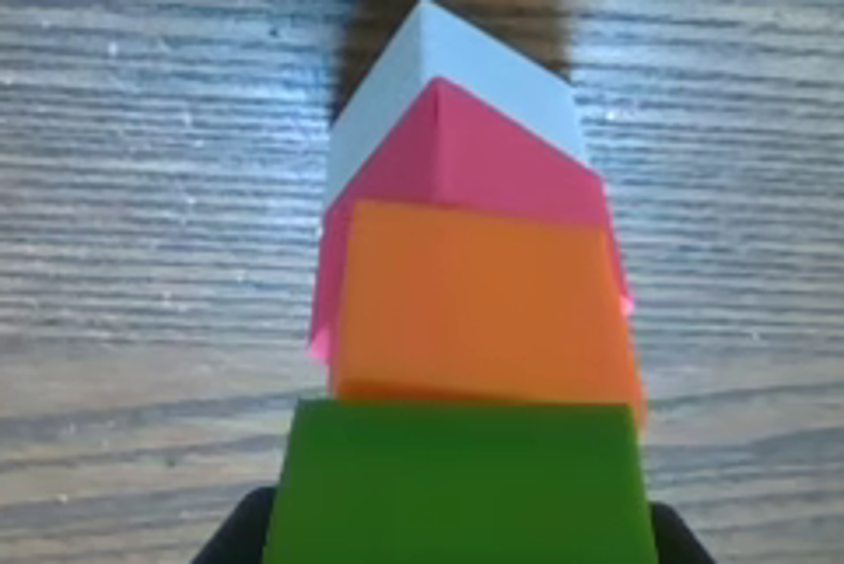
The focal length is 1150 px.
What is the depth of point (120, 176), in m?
0.173
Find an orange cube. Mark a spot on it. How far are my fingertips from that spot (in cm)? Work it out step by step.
Where the fingertips would meet: at (465, 548), depth ≈ 9.8 cm
Orange cube: at (478, 320), depth ≈ 10.1 cm
Ahead = object depth − fingertip depth = 10.1 − 9.8 = 0.3 cm
Right of the fingertips ≈ 0.1 cm
Down from the fingertips ≈ -1.9 cm
Straight-line distance = √(ahead² + right² + down²) = √(0.3² + 0.1² + (-1.9)²) = 1.9 cm
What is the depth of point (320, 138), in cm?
17.0
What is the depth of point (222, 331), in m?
0.190
